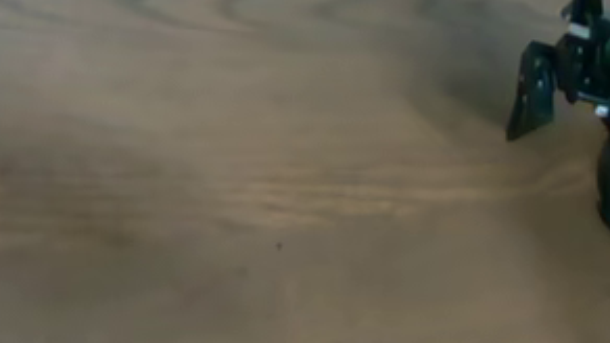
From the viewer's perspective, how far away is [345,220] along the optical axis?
606 mm

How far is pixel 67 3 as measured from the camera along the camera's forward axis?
63.7cm

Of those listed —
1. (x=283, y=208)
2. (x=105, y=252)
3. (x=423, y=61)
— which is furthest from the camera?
(x=423, y=61)

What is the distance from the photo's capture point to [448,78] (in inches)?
29.23

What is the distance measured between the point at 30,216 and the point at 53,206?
0.017 metres

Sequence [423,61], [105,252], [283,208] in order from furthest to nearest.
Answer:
1. [423,61]
2. [283,208]
3. [105,252]

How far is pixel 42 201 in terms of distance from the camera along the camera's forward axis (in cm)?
53.7

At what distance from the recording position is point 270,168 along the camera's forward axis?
610 millimetres

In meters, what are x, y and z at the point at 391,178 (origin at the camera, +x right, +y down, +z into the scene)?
(0.084, 0.007, 0.645)

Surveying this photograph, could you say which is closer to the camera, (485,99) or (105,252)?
(105,252)

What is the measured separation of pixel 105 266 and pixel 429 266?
0.884 ft

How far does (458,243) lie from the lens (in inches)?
24.84

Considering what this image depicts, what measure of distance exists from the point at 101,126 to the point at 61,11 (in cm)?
12.4

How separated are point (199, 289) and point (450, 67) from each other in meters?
0.385

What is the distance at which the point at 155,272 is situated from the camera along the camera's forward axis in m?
0.532

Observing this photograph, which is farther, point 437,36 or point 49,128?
point 437,36

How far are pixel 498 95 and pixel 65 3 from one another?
17.84 inches

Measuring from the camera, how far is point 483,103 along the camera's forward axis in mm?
739

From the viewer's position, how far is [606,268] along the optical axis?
0.670 metres

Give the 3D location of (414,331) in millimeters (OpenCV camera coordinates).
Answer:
(94, 134, 569)

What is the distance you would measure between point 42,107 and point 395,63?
347 mm

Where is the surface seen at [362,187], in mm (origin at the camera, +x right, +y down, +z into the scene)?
(55, 14, 631)
